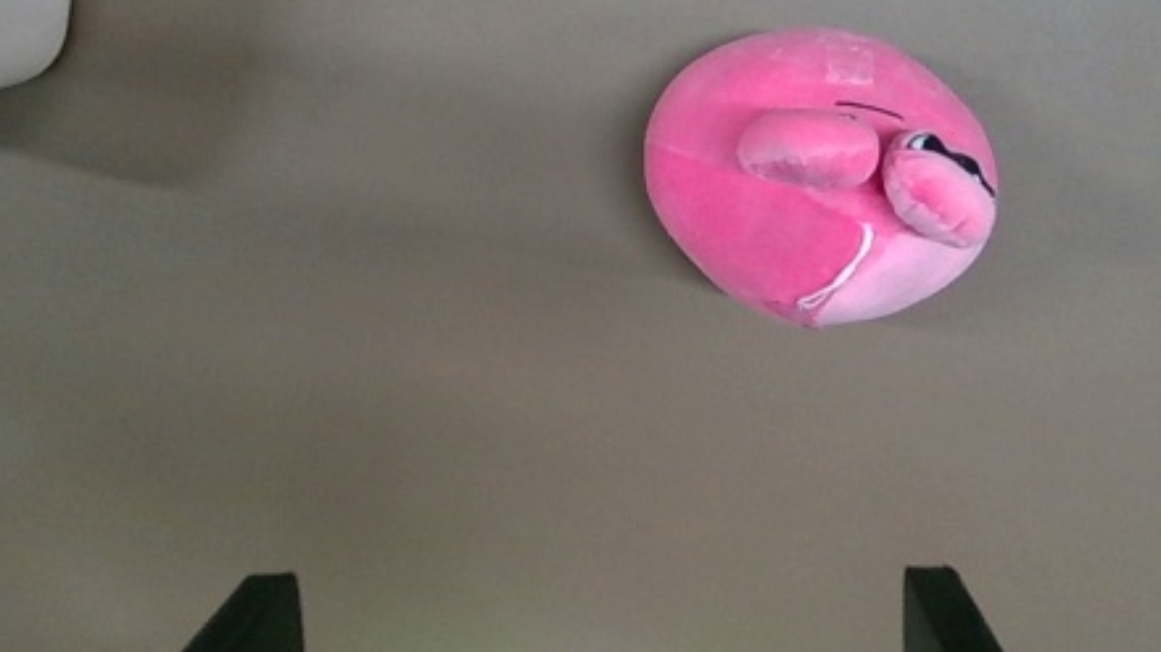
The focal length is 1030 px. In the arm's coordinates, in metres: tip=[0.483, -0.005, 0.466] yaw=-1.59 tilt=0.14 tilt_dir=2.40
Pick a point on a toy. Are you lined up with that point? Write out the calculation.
Toy: pixel (821, 178)
Going straight down, the gripper lands at: (708, 184)
Error right in the picture ≈ 0.051 m
Error up in the picture ≈ 0.016 m
Picture right, in the arm's axes = (cos(yaw), sin(yaw)) = (cos(-1.59), sin(-1.59)) = (-0.019, -1.000)
Picture up, in the arm's axes = (-sin(yaw), cos(yaw)) = (1.000, -0.019)
Move = error right · picture right + error up · picture up = 0.051 · (-0.019, -1.000) + 0.016 · (1.000, -0.019) = (0.015, -0.051) m
Goal = tip + move = (0.483, -0.005) + (0.015, -0.051) = (0.498, -0.056) m
Length of the move = √(0.015² + (-0.051)²) = 0.053 m
Lined up (within 0.02 m)? 0.053 ≥ 0.02, so no
